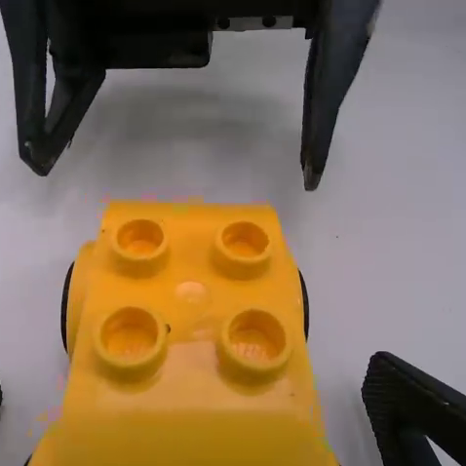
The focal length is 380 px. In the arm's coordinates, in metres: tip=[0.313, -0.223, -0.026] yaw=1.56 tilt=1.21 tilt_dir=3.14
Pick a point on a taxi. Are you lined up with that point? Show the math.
Taxi: pixel (187, 292)
Spot straight below the gripper: (182, 375)
Error right in the picture: about 0.002 m
Error up in the picture: about 0.005 m
Picture right, in the arm's axes = (cos(yaw), sin(yaw)) = (cos(1.56), sin(1.56)) = (0.011, 1.000)
Picture up, in the arm's axes = (-sin(yaw), cos(yaw)) = (-1.000, 0.011)
Move = error right * picture right + error up * picture up = 0.002 * (0.011, 1.000) + 0.005 * (-1.000, 0.011) = (-0.005, 0.002) m
Target = tip + move = (0.313, -0.223) + (-0.005, 0.002) = (0.308, -0.221) m
Distance to move = sqrt((-0.005)^2 + 0.002^2) = 0.005 m
Lined up (within 0.02 m)? 0.005 < 0.02, so yes
